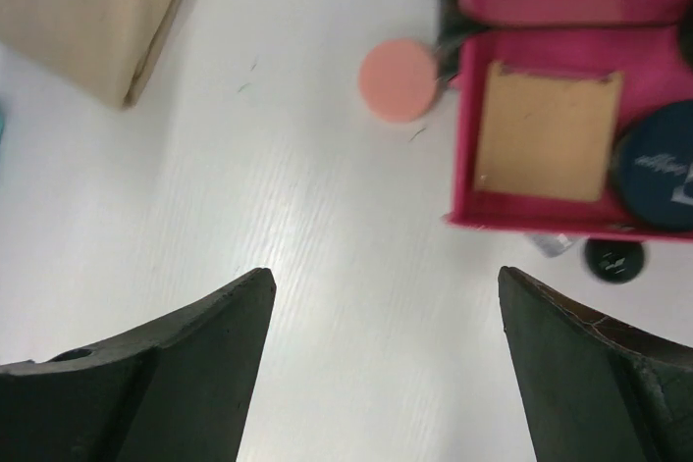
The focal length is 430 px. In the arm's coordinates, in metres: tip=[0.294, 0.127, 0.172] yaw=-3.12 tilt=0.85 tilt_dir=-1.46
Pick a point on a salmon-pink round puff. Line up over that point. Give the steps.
Salmon-pink round puff: at (397, 78)
Where the gripper would land: (409, 241)
Error right in the picture ≈ -0.008 m
Error up in the picture ≈ 0.112 m
Picture right, in the arm's axes = (cos(yaw), sin(yaw)) = (cos(-3.12), sin(-3.12)) = (-1.000, -0.022)
Picture up, in the arm's axes = (-sin(yaw), cos(yaw)) = (0.022, -1.000)
Move = error right × picture right + error up × picture up = -0.008 × (-1.000, -0.022) + 0.112 × (0.022, -1.000) = (0.010, -0.112) m
New position = tip + move = (0.294, 0.127) + (0.010, -0.112) = (0.304, 0.015) m
Length of the move = √(0.010² + (-0.112)²) = 0.112 m
Already lined up (within 0.02 m)? 0.112 ≥ 0.02, so no
